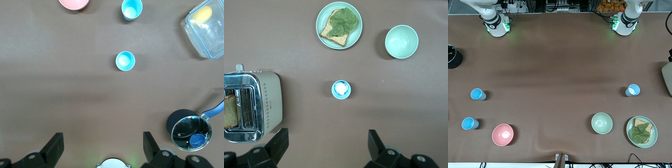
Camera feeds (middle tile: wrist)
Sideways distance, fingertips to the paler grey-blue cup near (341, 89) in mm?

28 millimetres to the right

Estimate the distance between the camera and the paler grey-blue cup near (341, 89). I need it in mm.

about 590 millimetres

